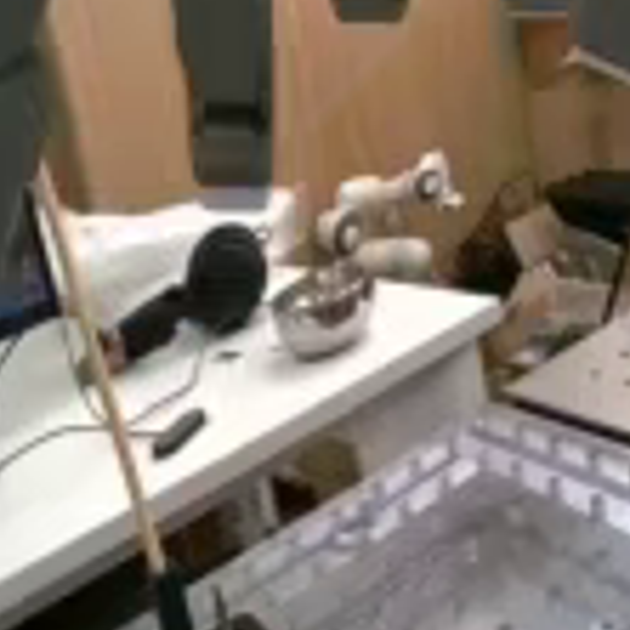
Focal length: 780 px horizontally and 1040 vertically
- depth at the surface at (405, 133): 3.1 meters
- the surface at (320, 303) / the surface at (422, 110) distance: 2.5 meters
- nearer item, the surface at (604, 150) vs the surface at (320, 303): the surface at (320, 303)
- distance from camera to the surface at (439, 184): 2.9 meters
